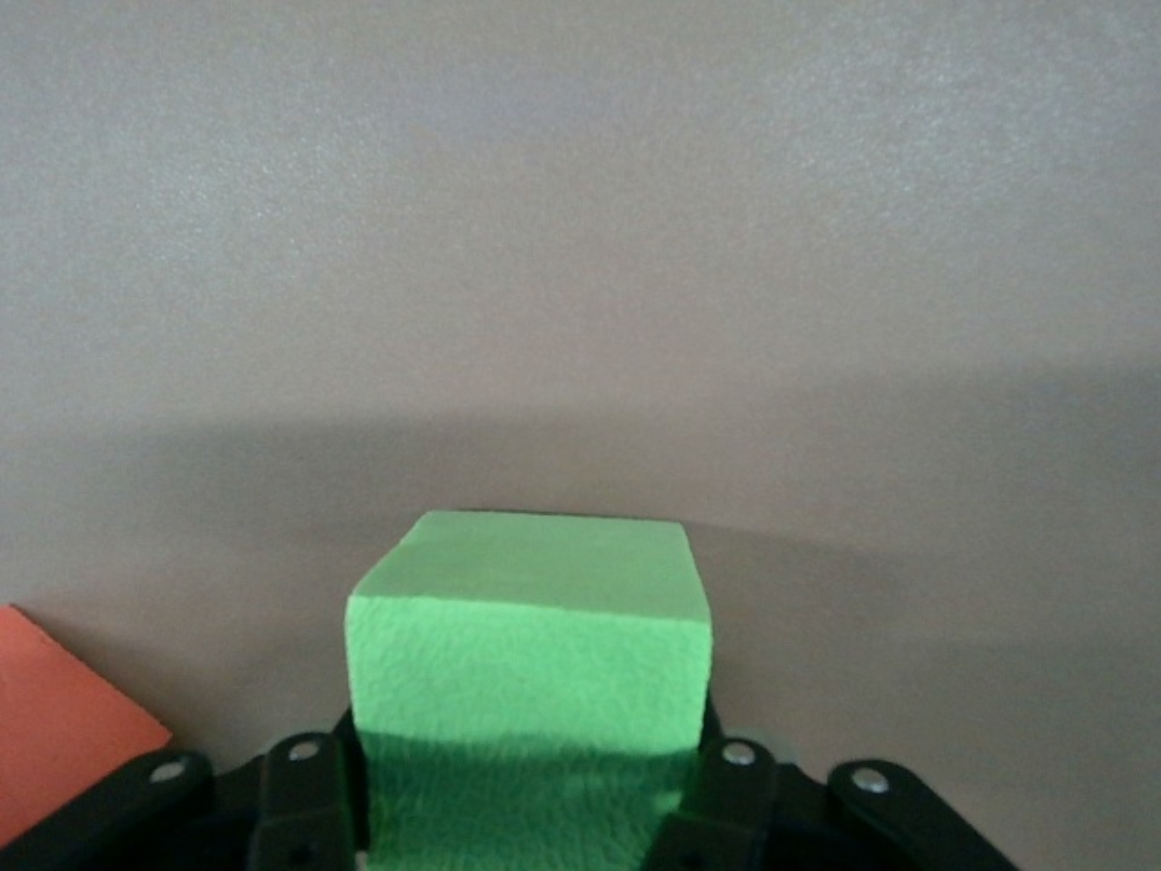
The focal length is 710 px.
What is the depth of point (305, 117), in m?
0.154
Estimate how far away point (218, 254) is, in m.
0.163
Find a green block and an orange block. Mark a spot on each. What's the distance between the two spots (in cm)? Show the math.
Green block: at (530, 648), depth ~ 11.4 cm
Orange block: at (69, 730), depth ~ 17.6 cm
Offset in the image plane ~ 12.8 cm
Depth offset = 17.6 - 11.4 = 6.2 cm
Straight-line distance = sqrt(offset in the image plane**2 + depth offset**2) = sqrt(12.8**2 + 6.2**2) = 14.2 cm
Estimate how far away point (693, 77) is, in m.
0.143
